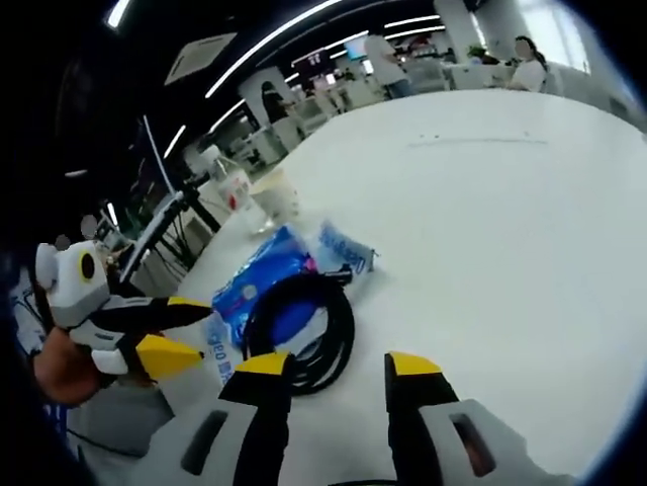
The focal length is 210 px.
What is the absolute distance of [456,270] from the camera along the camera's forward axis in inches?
6.52

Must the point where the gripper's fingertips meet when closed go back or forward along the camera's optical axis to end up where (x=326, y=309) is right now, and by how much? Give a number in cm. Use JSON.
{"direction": "forward", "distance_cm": 6.4}

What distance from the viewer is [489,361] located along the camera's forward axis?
10.5 centimetres

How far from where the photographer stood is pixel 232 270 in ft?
1.103

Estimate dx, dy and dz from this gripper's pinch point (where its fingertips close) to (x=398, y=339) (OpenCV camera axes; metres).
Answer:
(0.040, 0.012, 0.024)

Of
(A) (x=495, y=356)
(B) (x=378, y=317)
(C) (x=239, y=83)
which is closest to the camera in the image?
(A) (x=495, y=356)

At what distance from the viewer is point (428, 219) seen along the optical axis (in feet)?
0.721

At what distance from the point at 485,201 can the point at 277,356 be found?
0.251 meters

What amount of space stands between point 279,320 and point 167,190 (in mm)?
462

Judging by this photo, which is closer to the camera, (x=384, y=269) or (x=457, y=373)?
(x=457, y=373)

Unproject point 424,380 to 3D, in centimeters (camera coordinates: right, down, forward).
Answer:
(4.0, 5.6, 7.6)

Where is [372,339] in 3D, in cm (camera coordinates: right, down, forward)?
(3.2, 7.1, 16.2)

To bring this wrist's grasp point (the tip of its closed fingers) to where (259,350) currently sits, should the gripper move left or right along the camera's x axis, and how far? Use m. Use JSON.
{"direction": "left", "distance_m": 0.080}

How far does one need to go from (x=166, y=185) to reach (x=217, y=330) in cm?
40.4

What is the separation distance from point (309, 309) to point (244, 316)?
3.11 inches

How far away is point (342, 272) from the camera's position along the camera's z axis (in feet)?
0.623

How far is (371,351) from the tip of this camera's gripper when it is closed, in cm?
4.0

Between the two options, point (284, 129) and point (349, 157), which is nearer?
point (349, 157)

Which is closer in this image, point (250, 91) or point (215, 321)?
point (215, 321)

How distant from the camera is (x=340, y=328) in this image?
0.517 feet

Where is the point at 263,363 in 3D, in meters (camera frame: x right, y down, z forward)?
(-0.032, 0.051, 0.084)

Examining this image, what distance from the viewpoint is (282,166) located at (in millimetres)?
632

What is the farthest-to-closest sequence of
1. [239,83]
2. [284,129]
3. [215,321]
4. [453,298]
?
[239,83], [284,129], [215,321], [453,298]

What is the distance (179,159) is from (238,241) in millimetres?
5219

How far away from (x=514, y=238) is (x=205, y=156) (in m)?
0.422

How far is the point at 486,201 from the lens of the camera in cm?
19.4

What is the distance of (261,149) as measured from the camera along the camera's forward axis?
340.4cm
